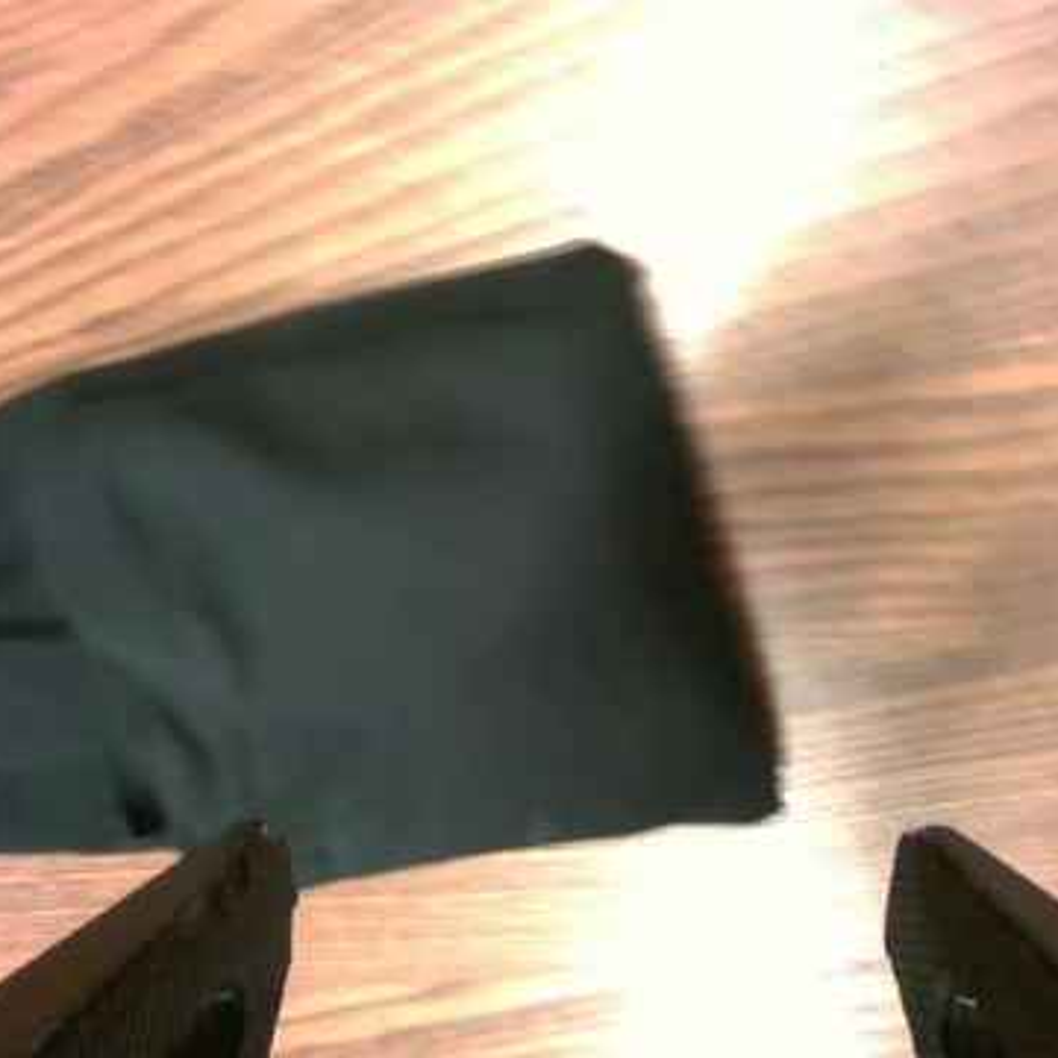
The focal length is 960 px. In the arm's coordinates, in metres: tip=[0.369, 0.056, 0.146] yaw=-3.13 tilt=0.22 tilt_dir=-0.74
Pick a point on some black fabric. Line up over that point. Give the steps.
Black fabric: pixel (286, 583)
Where the gripper would land: (691, 497)
Error right in the picture ≈ -0.108 m
Error up in the picture ≈ -0.028 m
Picture right, in the arm's axes = (cos(yaw), sin(yaw)) = (cos(-3.13), sin(-3.13)) = (-1.000, -0.012)
Picture up, in the arm's axes = (-sin(yaw), cos(yaw)) = (0.012, -1.000)
Move = error right · picture right + error up · picture up = -0.108 · (-1.000, -0.012) + (-0.028) · (0.012, -1.000) = (0.108, 0.029) m
Target = tip + move = (0.369, 0.056) + (0.108, 0.029) = (0.477, 0.085) m
Distance to move = √(0.108² + 0.029²) = 0.112 m
Lined up before the move (within 0.02 m)? 0.112 ≥ 0.02, so no
